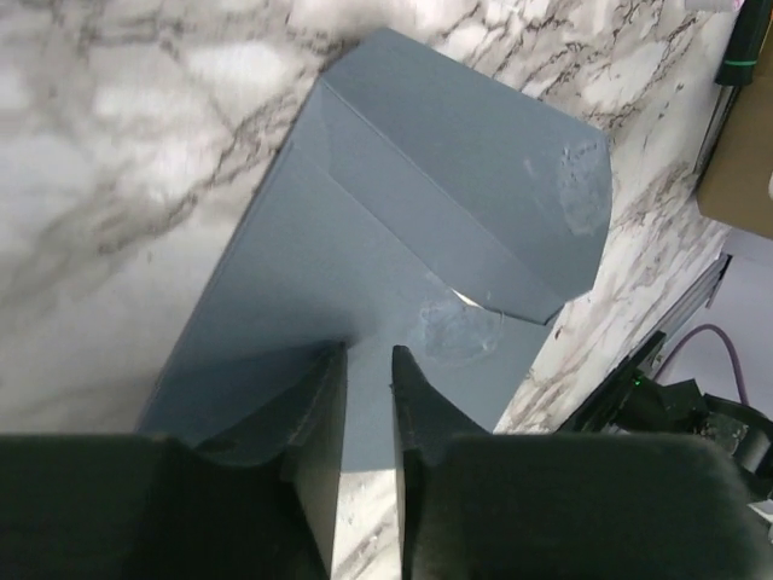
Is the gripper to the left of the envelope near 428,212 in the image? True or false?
true
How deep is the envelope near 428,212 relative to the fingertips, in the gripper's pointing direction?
40 mm from the fingertips.
